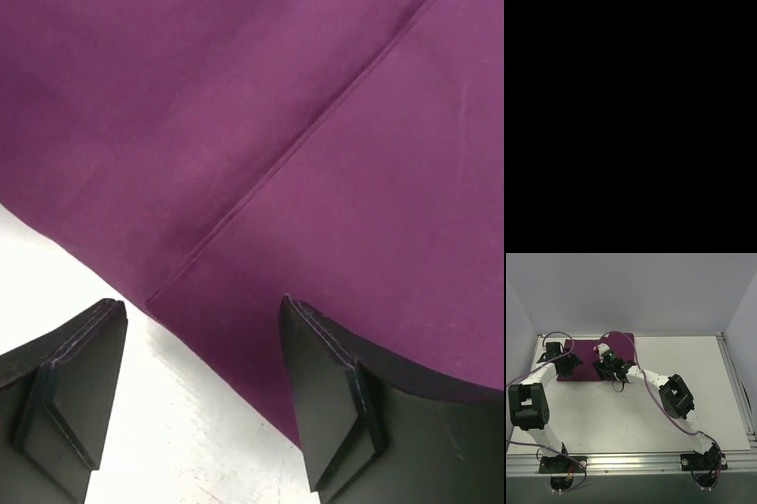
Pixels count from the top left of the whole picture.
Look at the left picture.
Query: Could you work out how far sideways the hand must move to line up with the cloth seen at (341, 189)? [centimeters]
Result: 6.0 cm to the right
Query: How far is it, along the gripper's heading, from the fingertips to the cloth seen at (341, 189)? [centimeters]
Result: 4.6 cm
